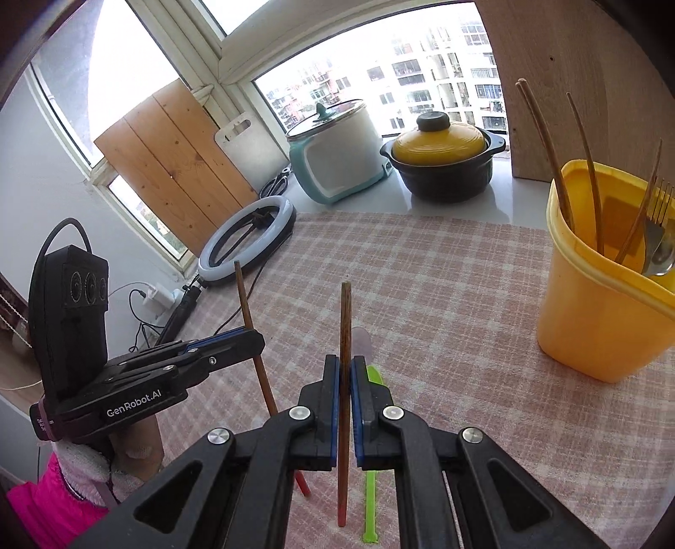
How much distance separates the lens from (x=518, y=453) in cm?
14.4

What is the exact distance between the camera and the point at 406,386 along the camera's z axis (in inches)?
8.98

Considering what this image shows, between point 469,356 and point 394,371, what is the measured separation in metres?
0.07

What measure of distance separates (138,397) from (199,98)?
0.75 metres

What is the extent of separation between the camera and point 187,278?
0.58 metres

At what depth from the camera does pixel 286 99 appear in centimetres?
55.8

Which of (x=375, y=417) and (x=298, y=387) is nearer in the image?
(x=375, y=417)

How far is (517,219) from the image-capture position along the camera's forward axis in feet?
0.91

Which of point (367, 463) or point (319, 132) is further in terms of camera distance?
point (319, 132)

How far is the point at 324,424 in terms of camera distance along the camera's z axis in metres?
0.08

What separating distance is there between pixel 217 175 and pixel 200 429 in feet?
1.89

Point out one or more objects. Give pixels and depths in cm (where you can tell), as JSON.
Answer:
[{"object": "tall yellow plastic utensil cup", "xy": [603, 304]}, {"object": "green plastic spoon", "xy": [371, 498], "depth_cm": 17.4}, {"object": "metal fork", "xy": [660, 202]}]

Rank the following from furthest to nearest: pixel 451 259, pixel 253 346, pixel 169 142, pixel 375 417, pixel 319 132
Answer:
pixel 169 142
pixel 319 132
pixel 451 259
pixel 253 346
pixel 375 417

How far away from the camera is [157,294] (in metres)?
0.46

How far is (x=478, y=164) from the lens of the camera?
10.81 inches

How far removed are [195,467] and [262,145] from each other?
766mm

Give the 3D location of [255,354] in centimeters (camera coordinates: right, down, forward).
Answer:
(-5.6, 4.0, 16.2)

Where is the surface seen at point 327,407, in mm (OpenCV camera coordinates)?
(-4, 40, 86)
